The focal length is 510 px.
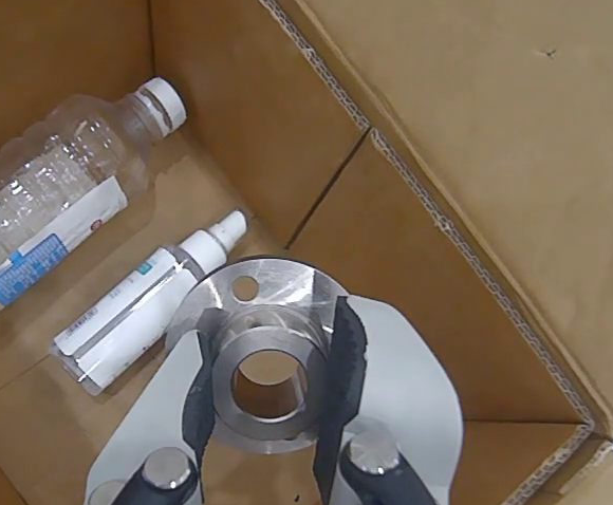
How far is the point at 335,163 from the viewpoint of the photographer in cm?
23.8

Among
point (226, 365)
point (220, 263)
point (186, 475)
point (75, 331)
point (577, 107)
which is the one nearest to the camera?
point (186, 475)

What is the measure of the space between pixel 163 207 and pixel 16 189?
0.293 feet

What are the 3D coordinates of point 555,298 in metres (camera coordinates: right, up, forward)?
(0.089, -0.017, 0.188)

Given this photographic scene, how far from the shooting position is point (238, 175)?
33.2 cm

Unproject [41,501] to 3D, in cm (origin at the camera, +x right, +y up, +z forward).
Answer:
(-15.6, -14.3, 26.4)

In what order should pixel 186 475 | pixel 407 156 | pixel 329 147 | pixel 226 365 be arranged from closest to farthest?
pixel 186 475 < pixel 226 365 < pixel 407 156 < pixel 329 147

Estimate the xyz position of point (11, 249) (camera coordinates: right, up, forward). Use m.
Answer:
(-0.156, 0.002, 0.257)

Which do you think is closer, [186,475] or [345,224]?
[186,475]

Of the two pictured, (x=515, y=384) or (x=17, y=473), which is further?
(x=17, y=473)

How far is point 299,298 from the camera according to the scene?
12.3 centimetres

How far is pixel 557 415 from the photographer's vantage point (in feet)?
0.67

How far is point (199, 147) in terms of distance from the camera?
349 mm

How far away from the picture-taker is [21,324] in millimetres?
291

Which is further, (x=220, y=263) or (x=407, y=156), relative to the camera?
(x=220, y=263)

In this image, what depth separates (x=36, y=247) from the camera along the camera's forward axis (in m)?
0.26

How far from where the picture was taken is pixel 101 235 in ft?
1.04

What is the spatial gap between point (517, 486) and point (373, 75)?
161mm

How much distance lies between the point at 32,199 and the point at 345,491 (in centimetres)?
25.2

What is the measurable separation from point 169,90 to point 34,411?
206mm

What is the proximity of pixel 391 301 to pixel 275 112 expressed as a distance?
0.359 feet

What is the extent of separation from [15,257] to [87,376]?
0.07 metres

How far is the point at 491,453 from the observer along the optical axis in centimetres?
21.7
